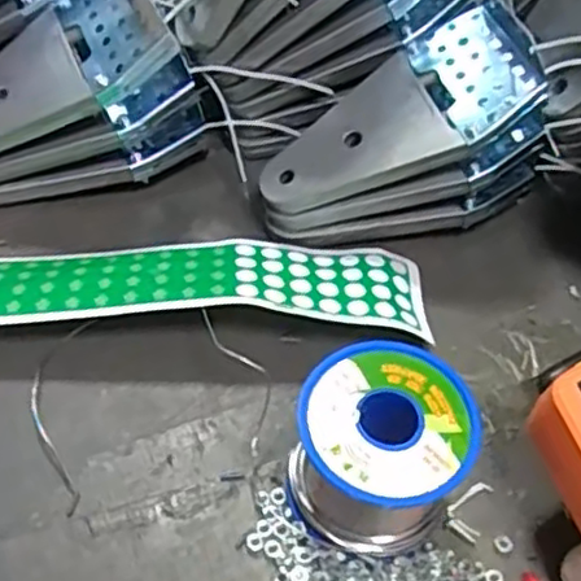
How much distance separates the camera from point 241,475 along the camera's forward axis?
1.125 feet

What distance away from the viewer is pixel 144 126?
0.409 meters

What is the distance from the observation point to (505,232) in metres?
0.443

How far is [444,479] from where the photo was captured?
28.3 cm

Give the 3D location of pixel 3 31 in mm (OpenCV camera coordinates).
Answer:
(-146, -132, 419)

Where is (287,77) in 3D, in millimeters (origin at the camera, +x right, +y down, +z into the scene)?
(-2, -111, 427)

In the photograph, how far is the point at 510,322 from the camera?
15.99 inches

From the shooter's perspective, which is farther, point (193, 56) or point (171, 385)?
point (193, 56)

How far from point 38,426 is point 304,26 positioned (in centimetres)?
22.7

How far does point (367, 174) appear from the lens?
389 millimetres

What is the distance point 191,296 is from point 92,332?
0.190ft

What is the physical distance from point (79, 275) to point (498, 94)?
0.213 metres

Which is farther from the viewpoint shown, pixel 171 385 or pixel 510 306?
pixel 510 306

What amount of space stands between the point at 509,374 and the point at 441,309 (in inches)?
1.85

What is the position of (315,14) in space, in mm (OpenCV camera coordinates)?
(12, -133, 399)

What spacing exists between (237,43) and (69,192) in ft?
0.382

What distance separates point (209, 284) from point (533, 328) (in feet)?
0.539

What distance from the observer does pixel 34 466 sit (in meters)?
0.339

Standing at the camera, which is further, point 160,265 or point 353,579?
point 160,265

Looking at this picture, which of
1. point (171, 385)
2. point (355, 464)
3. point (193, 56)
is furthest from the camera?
point (193, 56)

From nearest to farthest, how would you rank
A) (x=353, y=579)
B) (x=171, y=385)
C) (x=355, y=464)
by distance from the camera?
(x=355, y=464)
(x=353, y=579)
(x=171, y=385)

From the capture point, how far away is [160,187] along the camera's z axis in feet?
1.467

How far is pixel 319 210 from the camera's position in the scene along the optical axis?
405 millimetres
